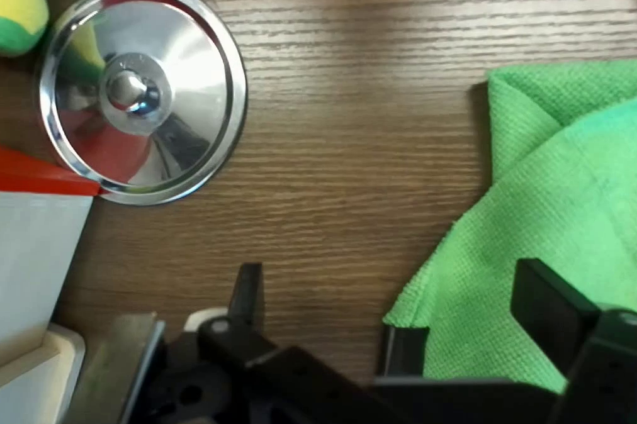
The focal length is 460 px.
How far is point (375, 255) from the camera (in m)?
0.205
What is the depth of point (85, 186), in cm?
20.1
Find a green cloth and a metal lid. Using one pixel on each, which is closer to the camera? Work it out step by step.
Green cloth: at (596, 205), depth ≈ 18.3 cm
Metal lid: at (143, 87), depth ≈ 20.4 cm
Depths: 18.3 < 20.4
Closer: green cloth
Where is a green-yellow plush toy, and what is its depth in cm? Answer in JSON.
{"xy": [2, 24], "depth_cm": 19.0}
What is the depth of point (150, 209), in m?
0.216
